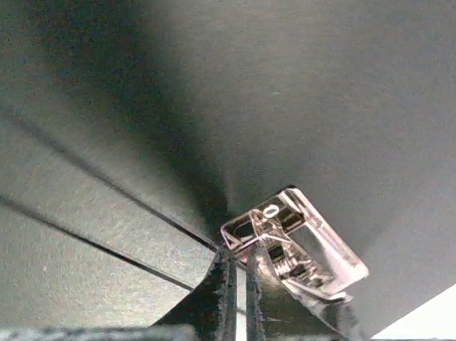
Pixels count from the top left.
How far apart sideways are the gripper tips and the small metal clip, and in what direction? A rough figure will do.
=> 1 in right
